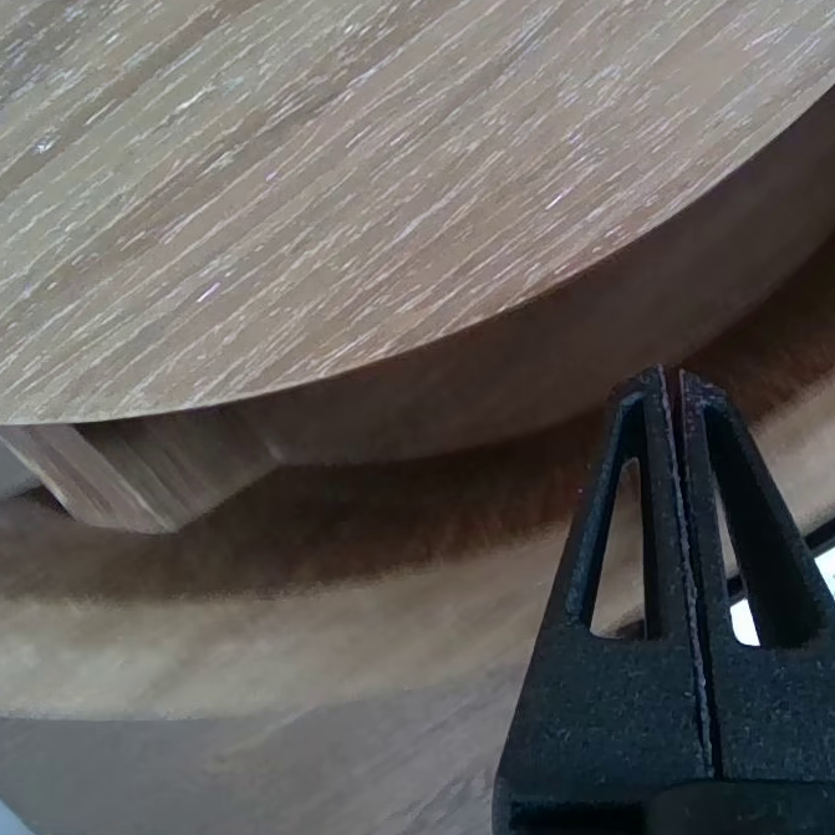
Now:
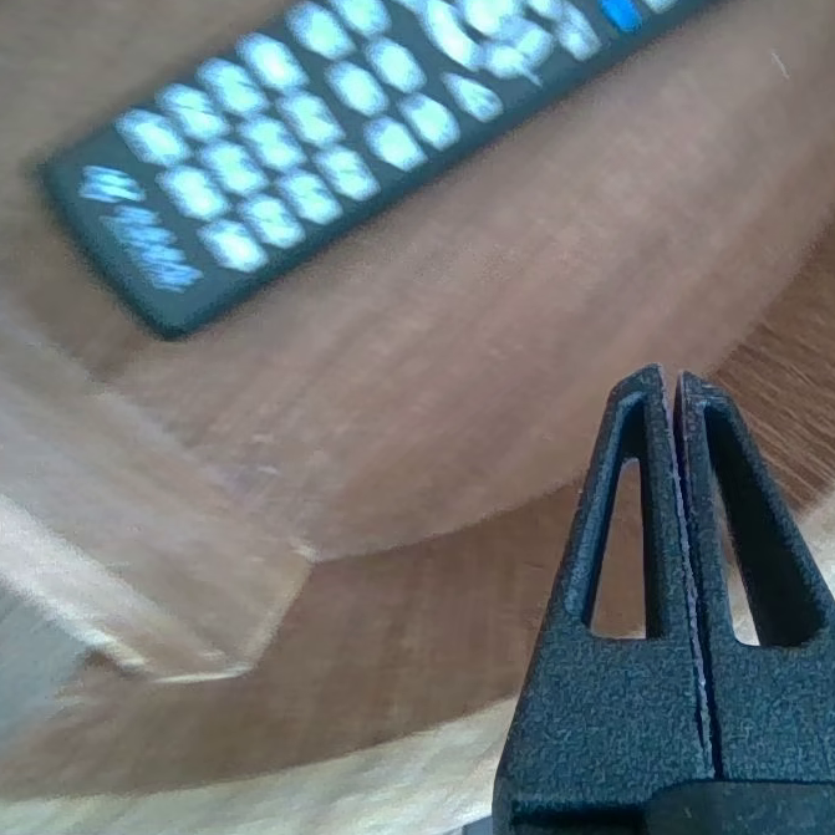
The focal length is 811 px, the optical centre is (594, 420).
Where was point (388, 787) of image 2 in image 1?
out of view
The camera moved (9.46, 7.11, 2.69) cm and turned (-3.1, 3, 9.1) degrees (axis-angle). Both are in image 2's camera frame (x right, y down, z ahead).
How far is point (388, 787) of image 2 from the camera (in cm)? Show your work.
Match in image 1: out of view, so can't triangulate
Depth by eye: about 14.2 cm
